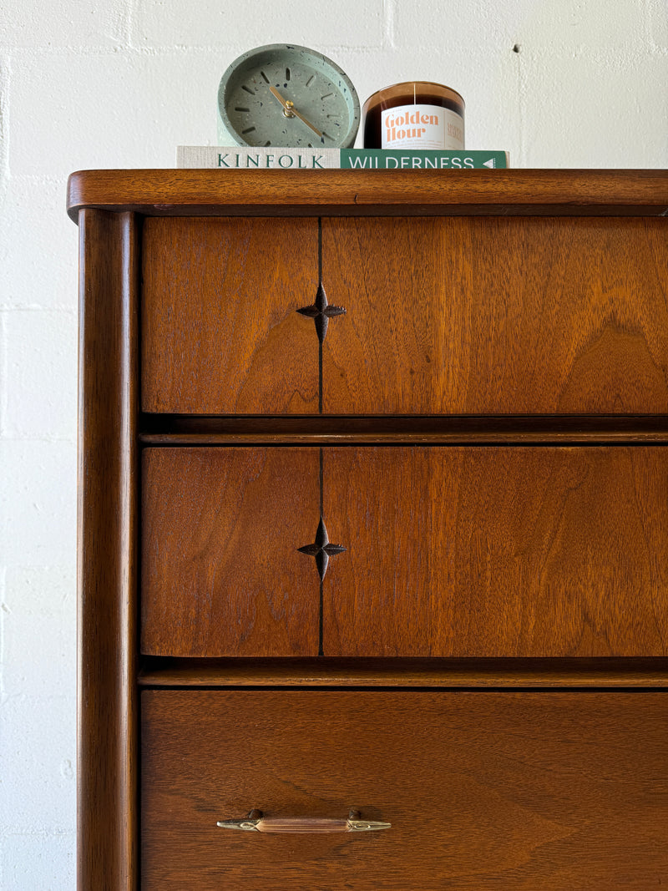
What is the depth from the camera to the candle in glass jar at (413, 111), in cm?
65.4
